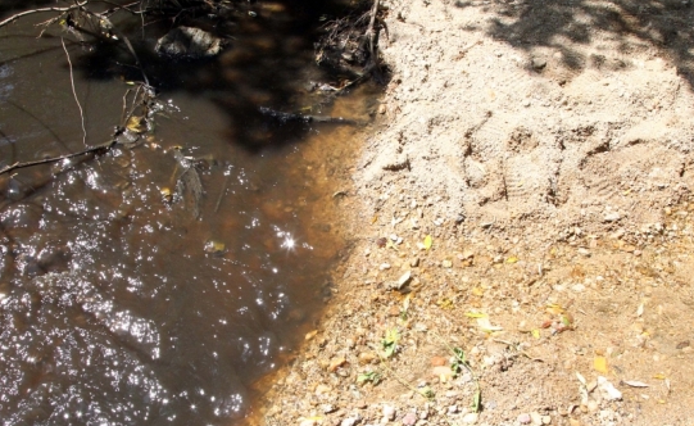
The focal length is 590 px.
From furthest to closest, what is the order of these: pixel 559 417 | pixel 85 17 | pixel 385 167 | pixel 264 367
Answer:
pixel 85 17 > pixel 385 167 > pixel 264 367 > pixel 559 417

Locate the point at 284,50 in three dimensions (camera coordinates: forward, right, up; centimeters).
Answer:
(522, -56, 144)

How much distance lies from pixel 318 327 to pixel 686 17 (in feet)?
11.4

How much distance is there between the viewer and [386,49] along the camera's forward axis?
490 cm

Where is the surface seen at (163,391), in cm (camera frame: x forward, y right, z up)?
(312, -96, -94)

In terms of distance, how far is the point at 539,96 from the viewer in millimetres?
4068

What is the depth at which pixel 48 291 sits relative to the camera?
3484mm

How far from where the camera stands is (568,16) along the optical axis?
179 inches

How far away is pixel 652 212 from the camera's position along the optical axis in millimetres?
3573

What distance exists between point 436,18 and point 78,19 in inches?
126

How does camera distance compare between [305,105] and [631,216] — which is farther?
[305,105]

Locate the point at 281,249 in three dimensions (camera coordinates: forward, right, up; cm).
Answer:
(379, -42, -23)

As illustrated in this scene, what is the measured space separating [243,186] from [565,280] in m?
2.18

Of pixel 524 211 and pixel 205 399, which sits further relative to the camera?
pixel 524 211

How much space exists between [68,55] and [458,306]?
12.6 feet

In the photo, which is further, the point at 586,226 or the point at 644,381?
the point at 586,226

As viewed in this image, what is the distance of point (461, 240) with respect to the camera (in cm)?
365

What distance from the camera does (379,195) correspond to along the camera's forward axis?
3.98m

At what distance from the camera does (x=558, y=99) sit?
159 inches

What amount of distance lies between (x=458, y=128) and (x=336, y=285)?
4.56ft

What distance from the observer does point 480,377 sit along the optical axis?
294 cm

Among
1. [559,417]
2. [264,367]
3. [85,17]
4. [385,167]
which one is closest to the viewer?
[559,417]

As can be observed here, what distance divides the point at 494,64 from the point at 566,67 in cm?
50
